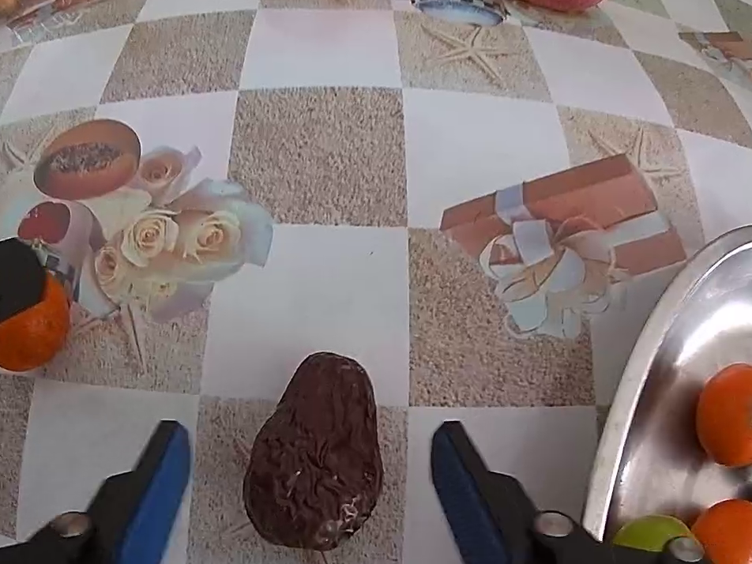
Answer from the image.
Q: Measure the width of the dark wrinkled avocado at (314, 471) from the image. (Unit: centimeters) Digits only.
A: 3.3
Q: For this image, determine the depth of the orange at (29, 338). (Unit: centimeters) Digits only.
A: 14.0
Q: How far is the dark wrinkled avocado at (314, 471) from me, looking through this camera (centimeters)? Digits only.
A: 11.3
